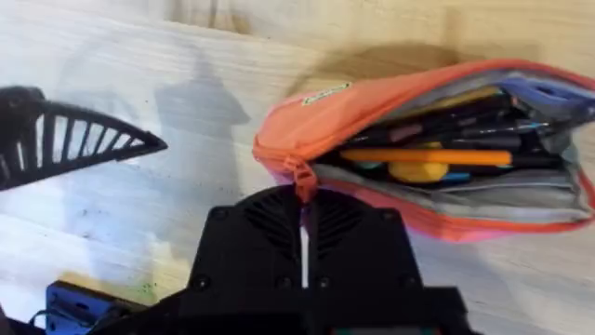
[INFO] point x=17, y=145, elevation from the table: 0.171 m
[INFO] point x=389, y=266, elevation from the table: 0.198 m
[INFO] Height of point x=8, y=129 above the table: 0.174 m
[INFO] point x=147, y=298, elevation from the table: 0.000 m
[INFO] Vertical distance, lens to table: 0.286 m
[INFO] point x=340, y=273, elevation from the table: 0.203 m
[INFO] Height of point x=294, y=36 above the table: 0.000 m
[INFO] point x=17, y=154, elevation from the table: 0.171 m
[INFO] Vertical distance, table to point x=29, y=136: 0.168 m
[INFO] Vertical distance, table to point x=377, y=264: 0.198 m
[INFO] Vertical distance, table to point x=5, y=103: 0.175 m
